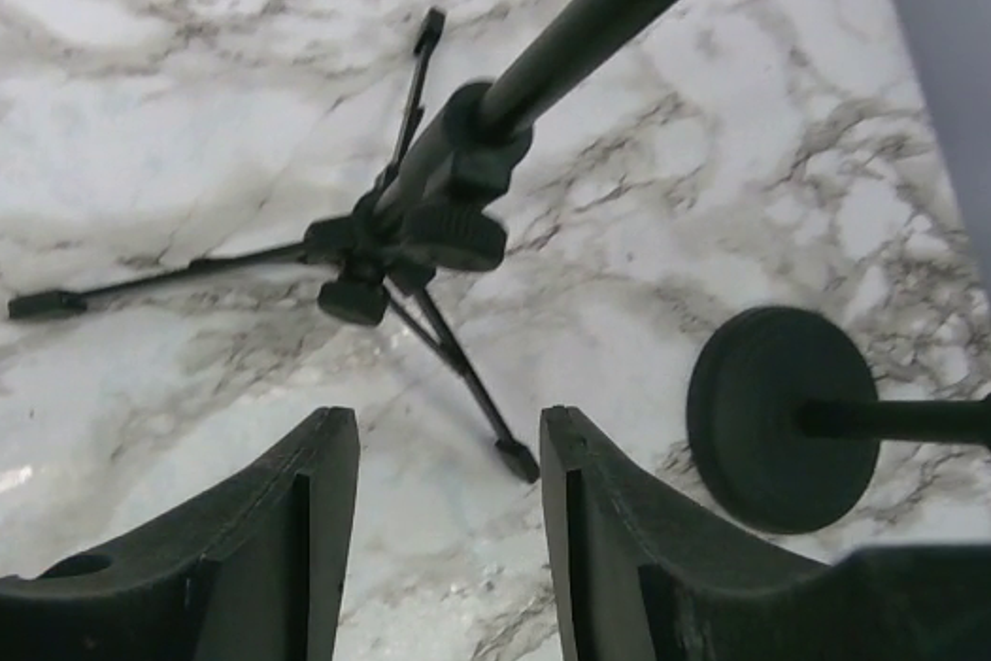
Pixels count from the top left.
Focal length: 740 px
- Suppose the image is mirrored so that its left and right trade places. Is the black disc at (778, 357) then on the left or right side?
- left
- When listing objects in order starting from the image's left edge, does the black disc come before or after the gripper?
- after
